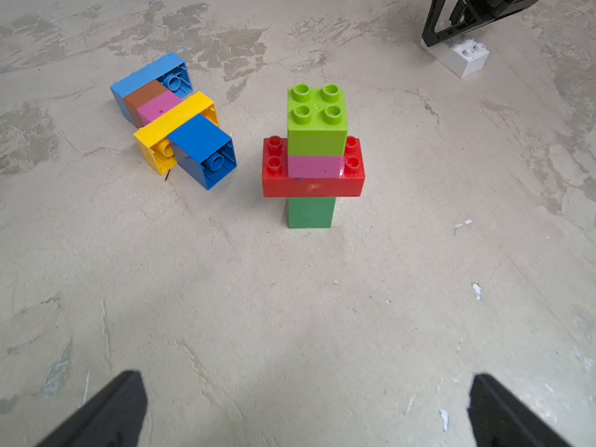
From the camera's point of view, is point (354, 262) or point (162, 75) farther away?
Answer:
Point (162, 75).
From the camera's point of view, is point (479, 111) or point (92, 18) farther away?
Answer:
Point (92, 18).
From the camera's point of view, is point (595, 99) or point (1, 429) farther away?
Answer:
Point (595, 99).
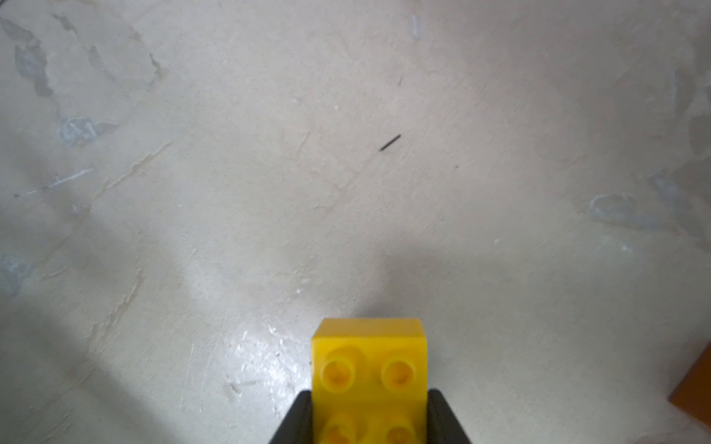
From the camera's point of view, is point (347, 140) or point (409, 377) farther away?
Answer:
Point (347, 140).
